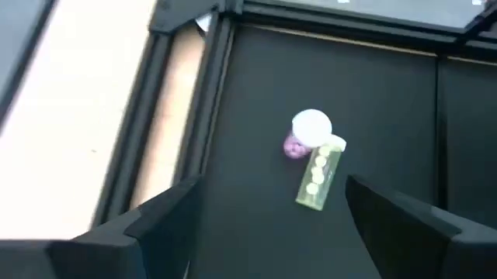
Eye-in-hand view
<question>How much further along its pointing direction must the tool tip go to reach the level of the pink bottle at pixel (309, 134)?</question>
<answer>65 mm</answer>
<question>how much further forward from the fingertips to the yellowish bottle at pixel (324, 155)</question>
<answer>104 mm</answer>
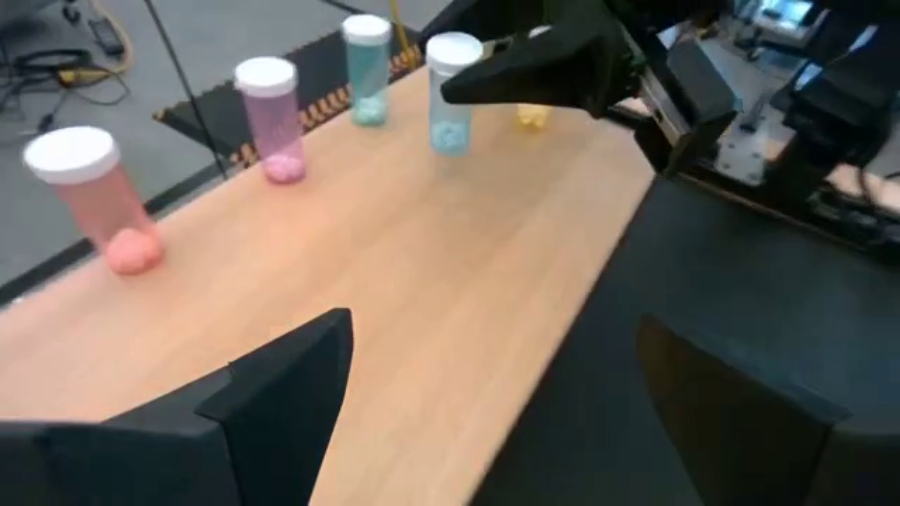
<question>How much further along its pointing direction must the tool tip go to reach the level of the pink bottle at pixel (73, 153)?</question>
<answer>69 mm</answer>
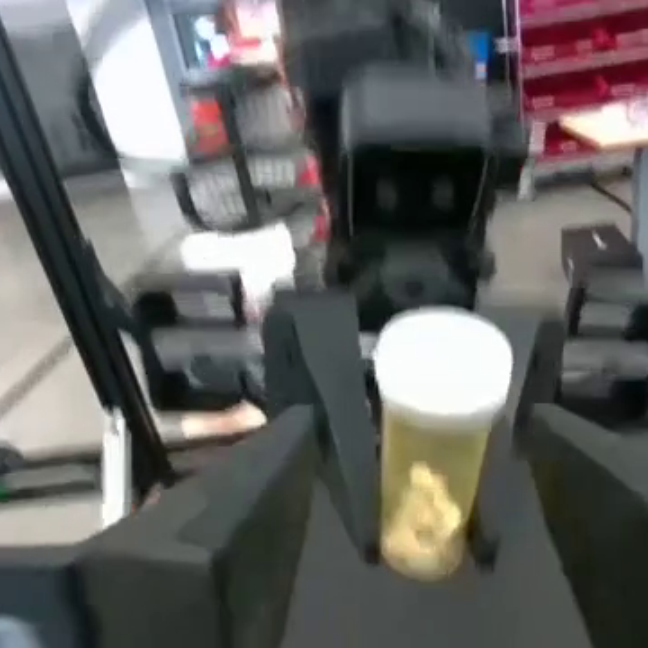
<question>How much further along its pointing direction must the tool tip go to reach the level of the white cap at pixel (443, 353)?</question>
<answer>13 mm</answer>
